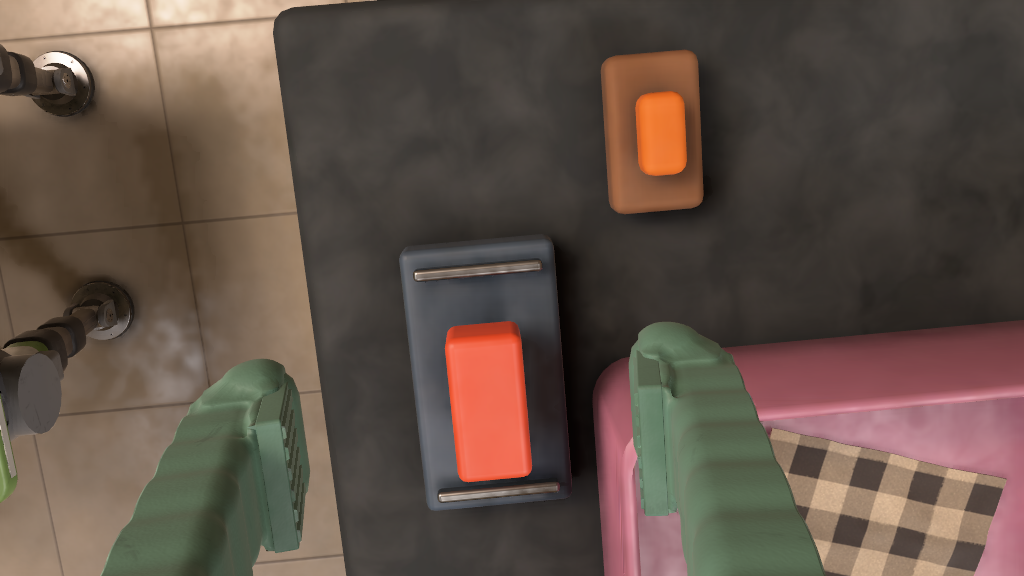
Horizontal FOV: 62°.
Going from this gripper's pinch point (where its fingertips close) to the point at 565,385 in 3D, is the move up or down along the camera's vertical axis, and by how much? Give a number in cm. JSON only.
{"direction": "down", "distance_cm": 3.3}

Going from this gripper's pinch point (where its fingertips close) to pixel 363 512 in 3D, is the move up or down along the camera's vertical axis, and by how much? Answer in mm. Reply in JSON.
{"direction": "down", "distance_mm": 125}

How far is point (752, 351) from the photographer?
0.57 metres

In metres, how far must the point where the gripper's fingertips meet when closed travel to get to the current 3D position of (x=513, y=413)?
0.27

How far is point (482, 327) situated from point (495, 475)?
0.09 metres

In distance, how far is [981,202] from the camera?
1.893 ft

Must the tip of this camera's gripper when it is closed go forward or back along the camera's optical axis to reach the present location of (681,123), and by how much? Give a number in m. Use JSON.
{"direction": "forward", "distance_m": 0.276}

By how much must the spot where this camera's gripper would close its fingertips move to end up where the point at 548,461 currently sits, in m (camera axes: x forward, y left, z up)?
(0.337, -0.036, -0.081)

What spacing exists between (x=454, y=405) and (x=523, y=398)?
1.60 inches

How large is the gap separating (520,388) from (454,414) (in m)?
0.04

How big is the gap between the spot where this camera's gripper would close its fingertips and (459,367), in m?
0.26

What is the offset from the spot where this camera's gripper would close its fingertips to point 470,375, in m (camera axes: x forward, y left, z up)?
(0.261, 0.012, -0.016)

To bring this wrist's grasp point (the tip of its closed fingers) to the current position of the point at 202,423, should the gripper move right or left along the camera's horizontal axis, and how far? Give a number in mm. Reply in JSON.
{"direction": "left", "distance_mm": 61}

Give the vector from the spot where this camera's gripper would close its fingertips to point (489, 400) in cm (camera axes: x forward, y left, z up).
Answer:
(26.5, 0.1, -3.1)

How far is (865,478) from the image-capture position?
60.1 centimetres

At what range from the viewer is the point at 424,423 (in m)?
0.56

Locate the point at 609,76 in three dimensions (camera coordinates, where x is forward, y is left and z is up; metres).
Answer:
(0.527, -0.061, 0.132)

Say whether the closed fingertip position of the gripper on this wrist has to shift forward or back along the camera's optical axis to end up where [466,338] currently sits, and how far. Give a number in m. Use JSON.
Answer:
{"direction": "forward", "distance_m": 0.260}

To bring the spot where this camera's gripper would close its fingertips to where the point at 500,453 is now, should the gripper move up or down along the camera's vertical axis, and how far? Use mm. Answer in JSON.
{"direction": "down", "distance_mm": 63}

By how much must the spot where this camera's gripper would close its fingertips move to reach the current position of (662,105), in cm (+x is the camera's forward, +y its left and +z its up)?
(27.3, -10.1, 14.4)
